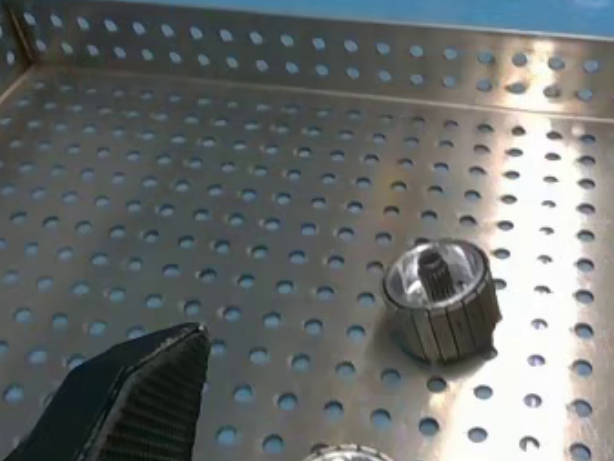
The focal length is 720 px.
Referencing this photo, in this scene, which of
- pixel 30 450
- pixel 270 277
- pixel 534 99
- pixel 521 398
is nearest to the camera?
pixel 30 450

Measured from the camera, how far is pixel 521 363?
0.23 metres

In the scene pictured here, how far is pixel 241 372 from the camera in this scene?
23.6cm

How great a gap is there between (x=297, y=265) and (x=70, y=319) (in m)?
0.08

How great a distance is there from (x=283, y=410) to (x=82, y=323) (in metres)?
0.08

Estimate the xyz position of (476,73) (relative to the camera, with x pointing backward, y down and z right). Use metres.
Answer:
(-0.312, -0.069, 0.075)

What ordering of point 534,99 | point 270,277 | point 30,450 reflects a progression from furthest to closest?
point 534,99, point 270,277, point 30,450

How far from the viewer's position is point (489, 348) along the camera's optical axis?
0.758 ft

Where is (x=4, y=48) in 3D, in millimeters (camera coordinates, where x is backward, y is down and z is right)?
(-362, -88, -146)

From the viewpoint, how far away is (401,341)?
23.7 cm

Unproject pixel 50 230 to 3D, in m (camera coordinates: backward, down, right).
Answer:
(-0.292, 0.000, -0.100)

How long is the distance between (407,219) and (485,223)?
0.03 meters

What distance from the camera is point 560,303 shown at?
0.24 metres

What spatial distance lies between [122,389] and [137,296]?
188 mm

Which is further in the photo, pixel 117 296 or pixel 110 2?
pixel 110 2

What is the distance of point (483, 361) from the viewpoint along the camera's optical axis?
0.23 m

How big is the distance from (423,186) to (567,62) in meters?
0.08

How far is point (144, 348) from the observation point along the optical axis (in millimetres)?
91

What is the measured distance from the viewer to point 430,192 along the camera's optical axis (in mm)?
286

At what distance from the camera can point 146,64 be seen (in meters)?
0.36

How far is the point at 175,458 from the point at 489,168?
0.23 meters

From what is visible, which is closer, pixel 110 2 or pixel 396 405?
pixel 396 405

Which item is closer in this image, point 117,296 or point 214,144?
point 117,296
